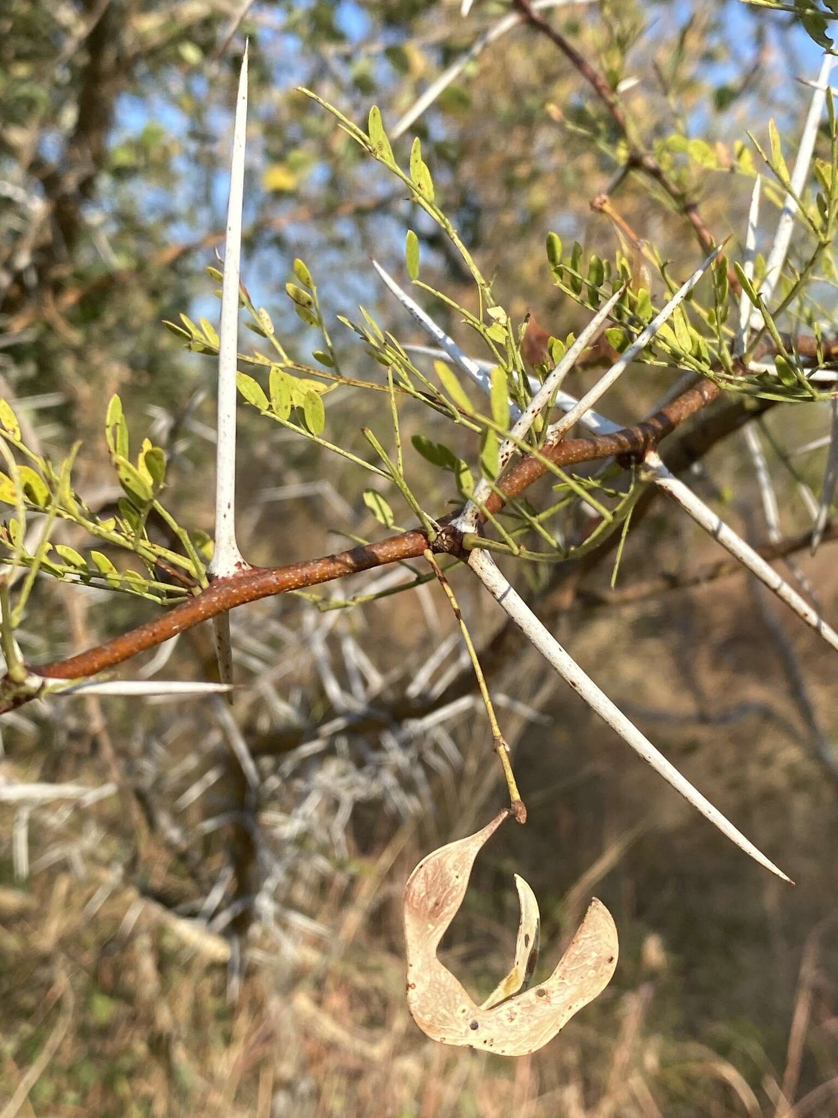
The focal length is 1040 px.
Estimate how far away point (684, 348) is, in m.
0.132
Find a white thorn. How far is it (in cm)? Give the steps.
Pixel: (229, 363)
Edge pixels: (225, 574), (247, 51)
Size in the image = sqrt((247 - 225)**2 + (574 - 51)**2) = 523 px
Real size ~ 6.3 cm
Distance = focal length * real size / size in the image = 1040 * 6.3 / 523 = 12.5 cm
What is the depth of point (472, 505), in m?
0.122
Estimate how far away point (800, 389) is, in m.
0.136
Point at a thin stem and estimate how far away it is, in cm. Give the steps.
Pixel: (485, 696)
Edge pixels: (429, 549), (525, 822)
Size in the image = sqrt((525 - 429)**2 + (822 - 549)**2) = 289 px
Real size ~ 3.3 cm
Distance = focal length * real size / size in the image = 1040 * 3.3 / 289 = 11.9 cm
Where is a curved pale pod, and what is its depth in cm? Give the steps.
Pixel: (512, 1012)
Edge pixels: (405, 900), (570, 1016)
Size in the image = sqrt((570 - 405)**2 + (1016 - 900)**2) = 202 px
Real size ~ 2.1 cm
Distance = focal length * real size / size in the image = 1040 * 2.1 / 202 = 10.8 cm
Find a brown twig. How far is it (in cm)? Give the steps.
Pixel: (369, 554)
Edge pixels: (0, 711), (715, 392)
Size in the image = sqrt((715 - 0)**2 + (711 - 392)**2) = 783 px
Real size ~ 9.2 cm
Distance = focal length * real size / size in the image = 1040 * 9.2 / 783 = 12.2 cm
